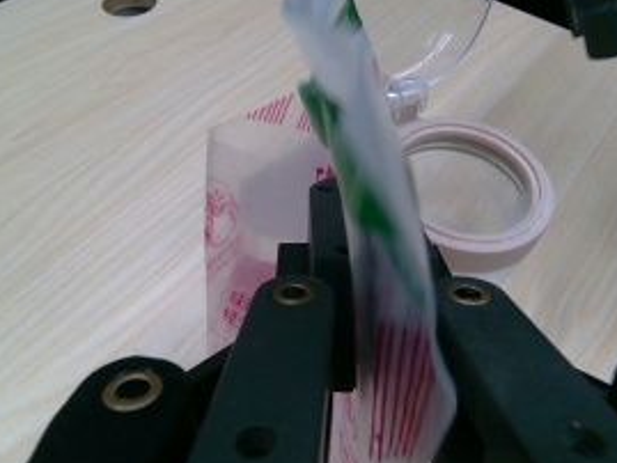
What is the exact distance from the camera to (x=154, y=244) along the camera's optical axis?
0.992 feet

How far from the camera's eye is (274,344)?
66 millimetres

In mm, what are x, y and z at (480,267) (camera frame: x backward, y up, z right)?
(-205, -15, 71)

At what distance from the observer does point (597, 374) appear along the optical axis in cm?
26.3

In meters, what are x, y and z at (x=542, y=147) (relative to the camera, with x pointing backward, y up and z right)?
(-0.365, 0.062, 0.174)

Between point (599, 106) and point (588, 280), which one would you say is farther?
point (599, 106)

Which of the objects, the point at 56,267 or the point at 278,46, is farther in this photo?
the point at 278,46

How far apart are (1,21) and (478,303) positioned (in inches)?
19.79

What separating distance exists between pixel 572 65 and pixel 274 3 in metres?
0.277

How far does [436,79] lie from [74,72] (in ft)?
0.989

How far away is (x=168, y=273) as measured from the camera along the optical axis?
11.42 inches

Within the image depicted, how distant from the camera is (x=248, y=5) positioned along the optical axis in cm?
46.3

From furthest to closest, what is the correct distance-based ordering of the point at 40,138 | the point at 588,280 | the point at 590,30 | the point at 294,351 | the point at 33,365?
the point at 40,138 → the point at 588,280 → the point at 33,365 → the point at 590,30 → the point at 294,351

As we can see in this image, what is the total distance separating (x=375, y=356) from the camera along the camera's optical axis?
8.0 centimetres

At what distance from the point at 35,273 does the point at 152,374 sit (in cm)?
26.2

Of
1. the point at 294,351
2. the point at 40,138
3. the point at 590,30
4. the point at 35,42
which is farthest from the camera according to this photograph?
the point at 35,42

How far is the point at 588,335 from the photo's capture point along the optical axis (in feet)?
0.908

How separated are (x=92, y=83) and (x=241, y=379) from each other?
1.274 feet

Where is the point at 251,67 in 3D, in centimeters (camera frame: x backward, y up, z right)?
(-40.7, 13.5, -4.7)

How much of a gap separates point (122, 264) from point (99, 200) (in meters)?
0.054

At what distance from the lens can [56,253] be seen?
296 millimetres

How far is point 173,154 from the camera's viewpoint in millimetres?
346

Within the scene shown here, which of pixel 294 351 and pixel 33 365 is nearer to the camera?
pixel 294 351
